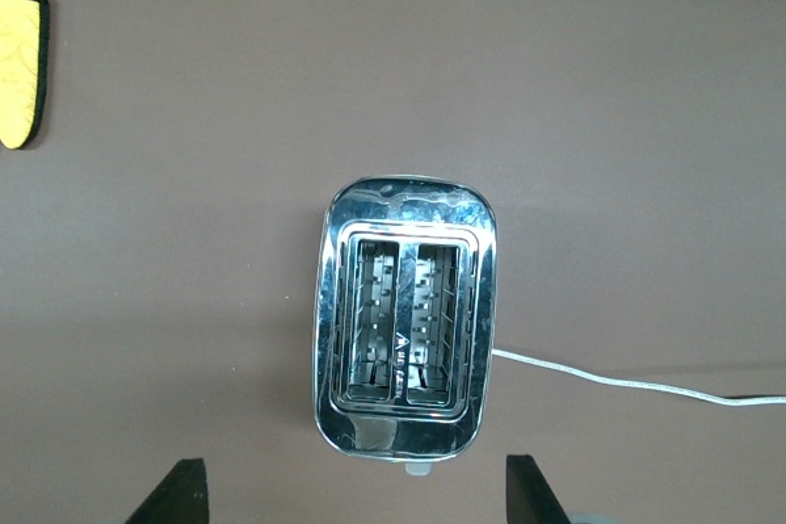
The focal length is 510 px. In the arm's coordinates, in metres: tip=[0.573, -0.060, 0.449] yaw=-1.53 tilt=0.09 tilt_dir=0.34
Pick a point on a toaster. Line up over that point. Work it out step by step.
Toaster: at (403, 317)
Going straight down, the gripper lands at: (384, 335)
Offset right in the image ≈ 0.018 m
Offset up in the image ≈ 0.018 m
Image right, in the arm's axes = (cos(yaw), sin(yaw)) = (cos(-1.53), sin(-1.53)) = (0.041, -0.999)
Image up, in the arm's axes = (-sin(yaw), cos(yaw)) = (0.999, 0.041)
Move = offset right * image right + offset up * image up = 0.018 * (0.041, -0.999) + 0.018 * (0.999, 0.041) = (0.019, -0.017) m
Goal = tip + move = (0.573, -0.060) + (0.019, -0.017) = (0.592, -0.077) m
Distance to move = sqrt(0.019^2 + (-0.017)^2) = 0.025 m
Lined up before moving (within 0.02 m)? 0.025 >= 0.02, so no
